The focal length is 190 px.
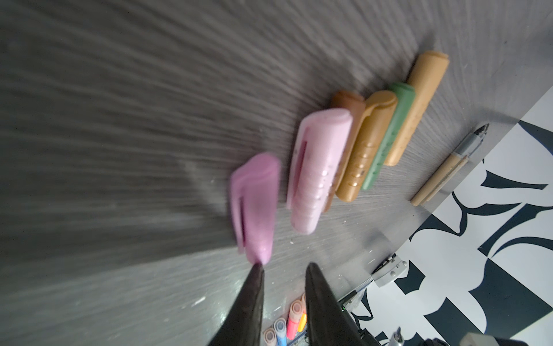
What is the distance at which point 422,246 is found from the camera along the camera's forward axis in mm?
656

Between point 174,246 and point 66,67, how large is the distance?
60 mm

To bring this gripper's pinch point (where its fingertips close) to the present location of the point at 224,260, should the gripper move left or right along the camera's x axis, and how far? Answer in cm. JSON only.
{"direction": "left", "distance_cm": 3.0}

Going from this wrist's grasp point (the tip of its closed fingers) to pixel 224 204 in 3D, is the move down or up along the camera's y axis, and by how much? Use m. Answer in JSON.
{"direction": "up", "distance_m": 0.037}

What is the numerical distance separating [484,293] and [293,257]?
0.74 meters

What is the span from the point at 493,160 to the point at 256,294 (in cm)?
78.5

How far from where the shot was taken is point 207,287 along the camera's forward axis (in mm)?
105

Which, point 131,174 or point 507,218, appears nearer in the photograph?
point 131,174

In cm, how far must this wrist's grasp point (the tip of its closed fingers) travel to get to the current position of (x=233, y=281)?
4.2

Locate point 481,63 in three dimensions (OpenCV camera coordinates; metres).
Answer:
(0.143, -0.069, 0.139)

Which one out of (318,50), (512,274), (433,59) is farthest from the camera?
(512,274)

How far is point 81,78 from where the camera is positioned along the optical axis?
3.6 cm

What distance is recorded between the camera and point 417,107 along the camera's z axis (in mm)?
95

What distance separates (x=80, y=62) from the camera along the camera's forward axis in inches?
1.39

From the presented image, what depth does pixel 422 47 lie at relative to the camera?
89mm

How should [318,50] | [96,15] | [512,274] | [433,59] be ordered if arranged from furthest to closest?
[512,274] > [433,59] > [318,50] > [96,15]

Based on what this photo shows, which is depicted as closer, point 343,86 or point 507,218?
point 343,86

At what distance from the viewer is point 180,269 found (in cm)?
8.4

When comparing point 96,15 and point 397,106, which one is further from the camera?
point 397,106

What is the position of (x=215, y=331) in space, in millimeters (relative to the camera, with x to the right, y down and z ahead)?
(-53, 120, 149)

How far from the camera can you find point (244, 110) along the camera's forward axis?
2.29 inches

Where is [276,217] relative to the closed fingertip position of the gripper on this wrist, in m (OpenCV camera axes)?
(-0.003, -0.025, 0.010)

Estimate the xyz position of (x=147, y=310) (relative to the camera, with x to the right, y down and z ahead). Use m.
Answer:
(-0.062, 0.062, 0.088)

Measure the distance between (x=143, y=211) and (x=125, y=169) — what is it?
0.050ft

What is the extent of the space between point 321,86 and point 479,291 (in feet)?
2.68

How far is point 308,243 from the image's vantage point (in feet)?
0.50
